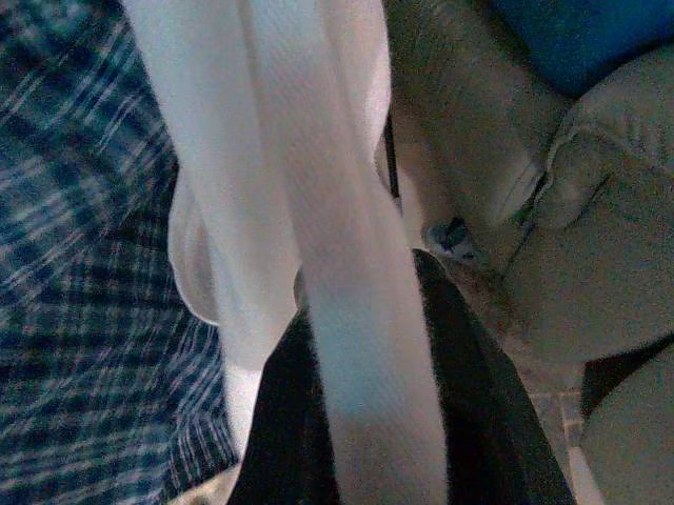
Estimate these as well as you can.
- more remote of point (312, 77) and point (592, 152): Point (592, 152)
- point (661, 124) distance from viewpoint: 32 centimetres
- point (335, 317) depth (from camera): 6 centimetres
